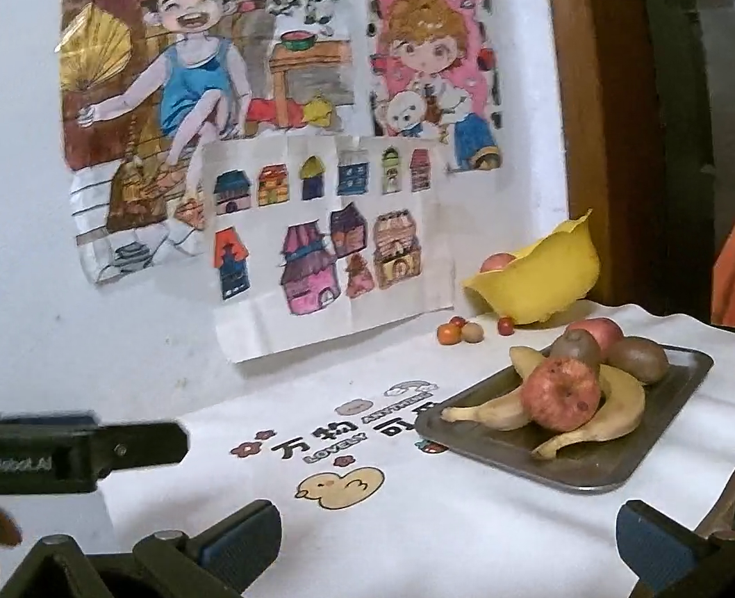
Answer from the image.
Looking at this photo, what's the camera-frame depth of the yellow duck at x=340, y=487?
Approximately 38.8 centimeters.

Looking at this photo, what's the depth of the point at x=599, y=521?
Approximately 28.8 centimeters.

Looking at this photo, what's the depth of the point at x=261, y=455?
Approximately 45.7 centimeters.

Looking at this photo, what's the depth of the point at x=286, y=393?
Approximately 59.1 centimeters.

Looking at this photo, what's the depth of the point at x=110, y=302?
Approximately 51.4 centimeters.

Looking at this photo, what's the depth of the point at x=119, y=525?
Approximately 37.2 centimeters.

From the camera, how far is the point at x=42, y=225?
Approximately 46.1 centimeters.

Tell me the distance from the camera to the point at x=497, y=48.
Estimated at 78.0 centimeters.

